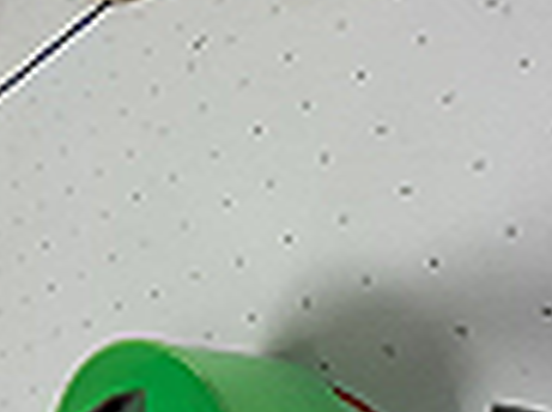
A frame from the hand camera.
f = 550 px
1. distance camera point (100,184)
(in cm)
Its depth is about 28.8 cm.
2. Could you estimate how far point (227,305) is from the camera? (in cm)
Point (227,305) sits about 23.0 cm away.
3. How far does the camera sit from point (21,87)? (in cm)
I'd estimate 34.8 cm.
